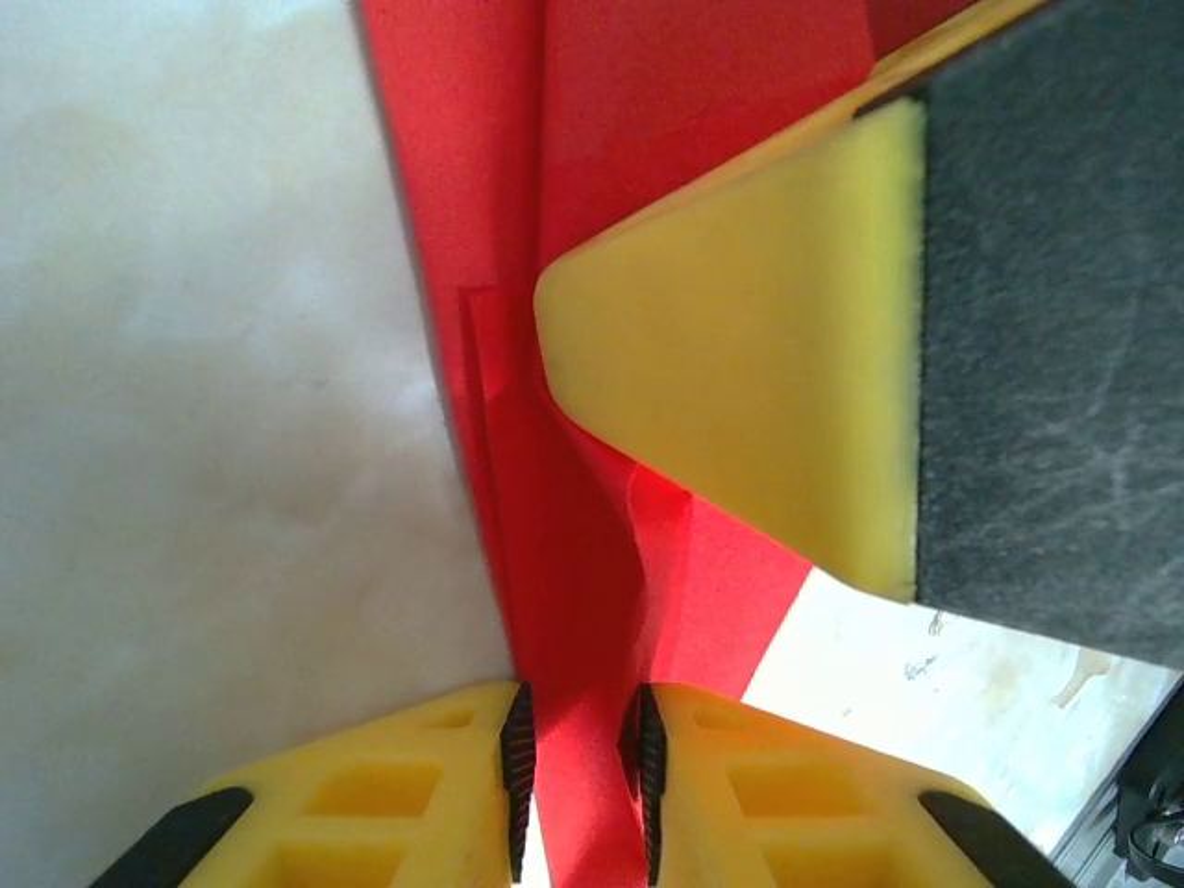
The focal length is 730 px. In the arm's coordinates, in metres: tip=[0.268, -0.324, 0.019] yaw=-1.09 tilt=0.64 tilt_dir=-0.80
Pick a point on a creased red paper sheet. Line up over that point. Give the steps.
Creased red paper sheet: pixel (544, 119)
Spot straight below the gripper: (585, 715)
Error right in the image ≈ -0.006 m
Error up in the image ≈ 0.070 m
Image right, in the arm's axes = (cos(yaw), sin(yaw)) = (cos(-1.09), sin(-1.09)) = (0.462, -0.887)
Image up, in the arm's axes = (-sin(yaw), cos(yaw)) = (0.887, 0.462)
Move = error right × image right + error up × image up = -0.006 × (0.462, -0.887) + 0.070 × (0.887, 0.462) = (0.059, 0.038) m
Goal = tip + move = (0.268, -0.324) + (0.059, 0.038) = (0.327, -0.286) m
Distance to move = √(0.059² + 0.038²) = 0.070 m
Lined up to begin with (within 0.02 m)? 0.070 ≥ 0.02, so no
